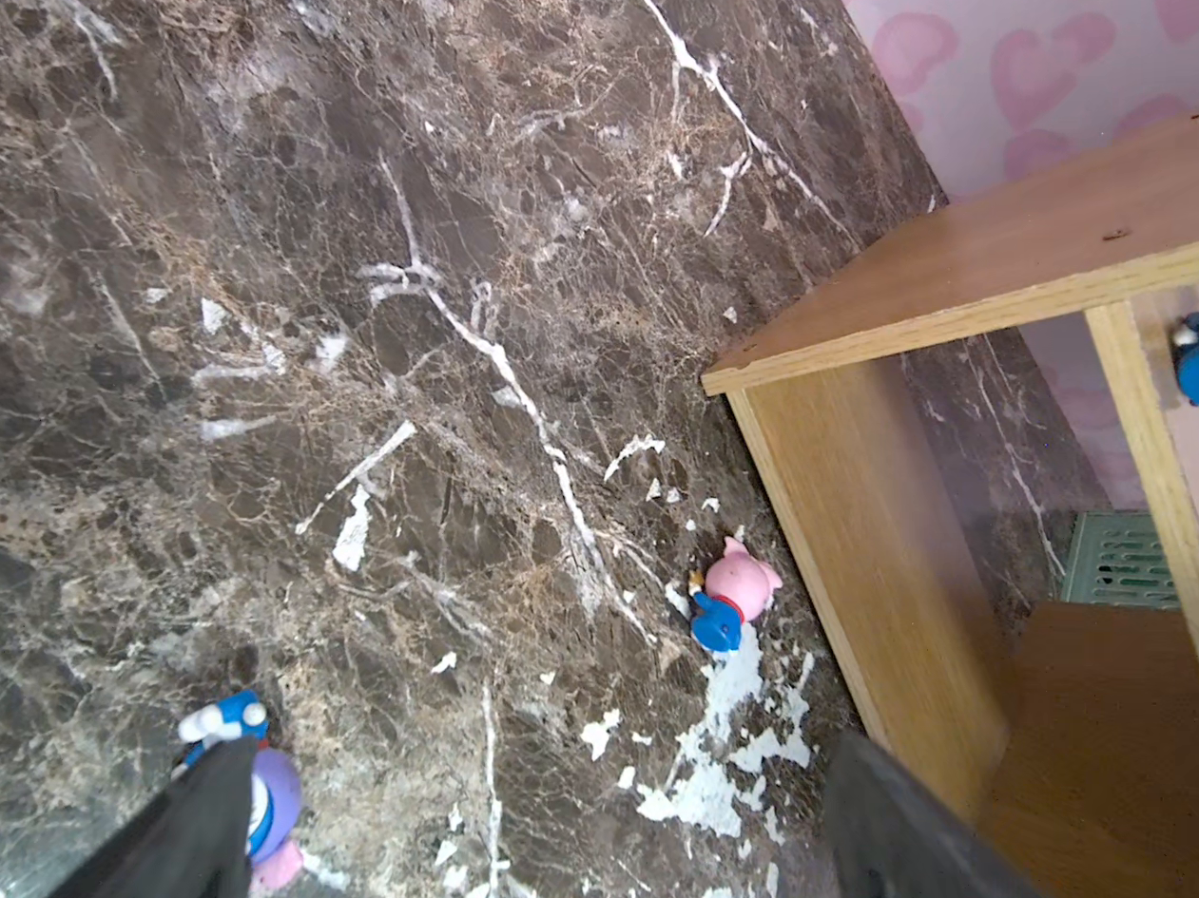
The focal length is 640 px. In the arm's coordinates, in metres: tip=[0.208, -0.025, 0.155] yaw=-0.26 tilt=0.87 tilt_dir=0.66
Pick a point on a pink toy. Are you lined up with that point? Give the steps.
Pink toy: at (735, 582)
Where the gripper would land, going straight down: (284, 645)
Offset right in the picture: about 0.195 m
Offset up in the picture: about 0.014 m
Picture right, in the arm's axes = (cos(yaw), sin(yaw)) = (cos(-0.26), sin(-0.26)) = (0.966, -0.257)
Picture up, in the arm's axes = (-sin(yaw), cos(yaw)) = (0.257, 0.966)
Move = offset right * picture right + offset up * picture up = 0.195 * (0.966, -0.257) + 0.014 * (0.257, 0.966) = (0.192, -0.037) m
Goal = tip + move = (0.208, -0.025) + (0.192, -0.037) = (0.400, -0.062) m
Length of the move = sqrt(0.192^2 + (-0.037)^2) = 0.196 m
Lined up (within 0.02 m)? 0.196 >= 0.02, so no
